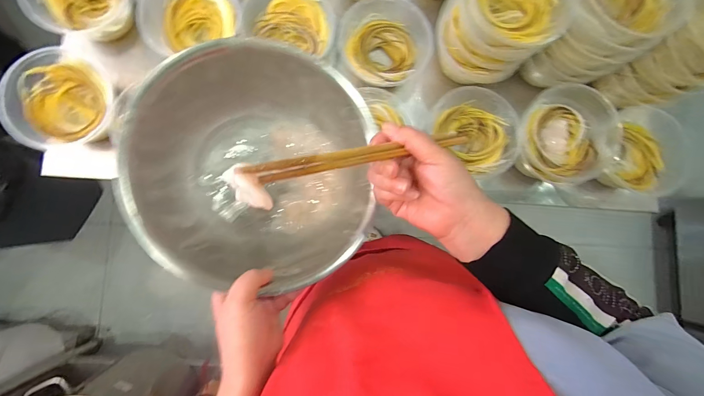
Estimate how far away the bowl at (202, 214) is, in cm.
40.1
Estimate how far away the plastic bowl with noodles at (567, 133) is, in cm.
58.1
